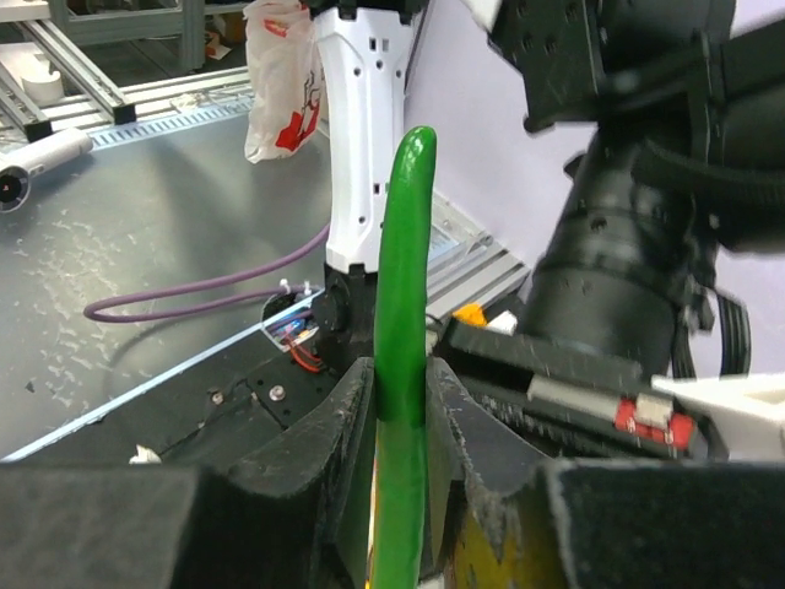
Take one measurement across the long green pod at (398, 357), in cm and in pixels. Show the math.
Actual span ~ 1.3 cm
Edges: (374, 357), (424, 358)
Span in pixels = sqrt((424 - 374)**2 + (358 - 357)**2) = 50 px
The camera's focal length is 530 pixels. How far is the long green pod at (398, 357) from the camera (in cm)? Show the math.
Distance from the camera = focal length * actual span / span in pixels = 530 * 1.3 / 50 = 13.8 cm
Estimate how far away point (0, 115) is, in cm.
65.8
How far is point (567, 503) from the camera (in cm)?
3.2
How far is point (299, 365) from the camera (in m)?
0.532
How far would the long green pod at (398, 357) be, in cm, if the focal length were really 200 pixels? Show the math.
Distance from the camera = focal length * actual span / span in pixels = 200 * 1.3 / 50 = 5.2 cm
